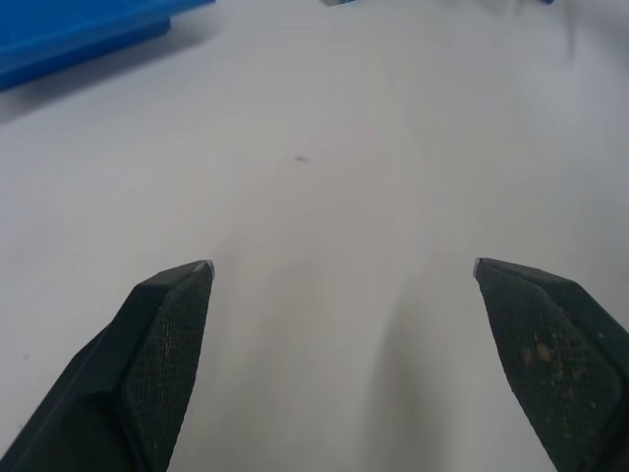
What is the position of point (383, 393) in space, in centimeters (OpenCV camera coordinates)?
(2.4, 5.4, 13.4)

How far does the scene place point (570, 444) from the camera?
6.5cm

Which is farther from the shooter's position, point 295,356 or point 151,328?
point 295,356

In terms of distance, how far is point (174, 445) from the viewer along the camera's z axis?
74 millimetres

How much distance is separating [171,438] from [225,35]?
0.756ft

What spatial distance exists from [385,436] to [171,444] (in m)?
0.078

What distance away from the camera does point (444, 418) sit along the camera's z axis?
0.433ft

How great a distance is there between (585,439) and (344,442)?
2.95 inches

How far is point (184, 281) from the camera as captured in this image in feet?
0.273

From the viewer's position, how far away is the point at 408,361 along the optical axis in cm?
14.2

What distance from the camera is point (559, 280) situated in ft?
0.253

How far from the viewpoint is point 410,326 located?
0.150 metres

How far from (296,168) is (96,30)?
109mm

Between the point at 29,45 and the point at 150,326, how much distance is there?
0.160 metres

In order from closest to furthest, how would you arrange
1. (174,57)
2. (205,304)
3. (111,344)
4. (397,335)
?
(111,344) → (205,304) → (397,335) → (174,57)

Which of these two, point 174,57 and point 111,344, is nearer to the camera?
point 111,344

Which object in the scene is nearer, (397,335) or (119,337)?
(119,337)

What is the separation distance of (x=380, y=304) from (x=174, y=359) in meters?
0.095

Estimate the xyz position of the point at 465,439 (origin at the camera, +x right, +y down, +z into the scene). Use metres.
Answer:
(0.050, 0.067, 0.127)

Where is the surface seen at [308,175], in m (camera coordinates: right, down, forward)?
(-0.003, -0.029, 0.184)

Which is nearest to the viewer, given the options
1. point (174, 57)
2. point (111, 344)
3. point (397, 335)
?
point (111, 344)

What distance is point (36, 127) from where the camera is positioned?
170mm

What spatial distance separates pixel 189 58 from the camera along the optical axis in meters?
0.217
